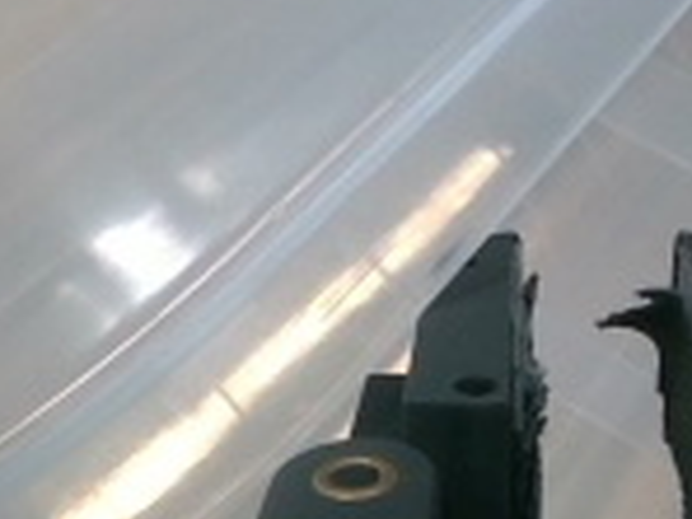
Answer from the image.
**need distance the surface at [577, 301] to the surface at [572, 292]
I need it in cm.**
I get 0.4 centimetres.

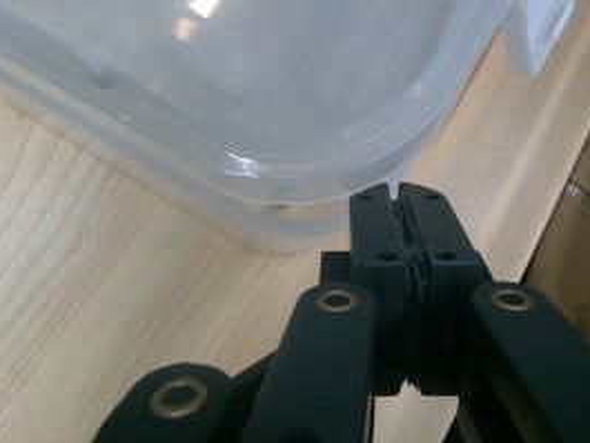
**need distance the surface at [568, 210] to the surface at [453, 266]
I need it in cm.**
I get 24.8 centimetres.

